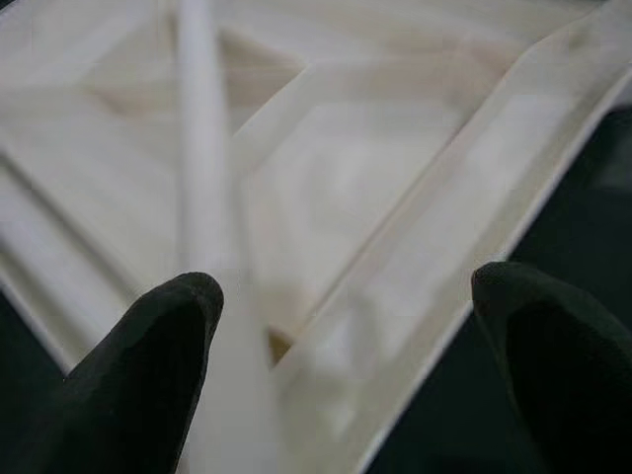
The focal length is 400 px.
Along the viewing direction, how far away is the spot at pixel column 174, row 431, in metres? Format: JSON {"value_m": 0.070}
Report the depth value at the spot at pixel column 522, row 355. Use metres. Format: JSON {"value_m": 0.080}
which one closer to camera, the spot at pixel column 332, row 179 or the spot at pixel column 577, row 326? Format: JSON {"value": "spot at pixel column 577, row 326"}
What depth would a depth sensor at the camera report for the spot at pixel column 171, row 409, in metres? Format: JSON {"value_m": 0.070}
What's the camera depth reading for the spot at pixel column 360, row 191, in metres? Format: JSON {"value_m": 0.244}
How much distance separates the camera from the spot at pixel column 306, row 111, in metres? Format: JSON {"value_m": 0.276}
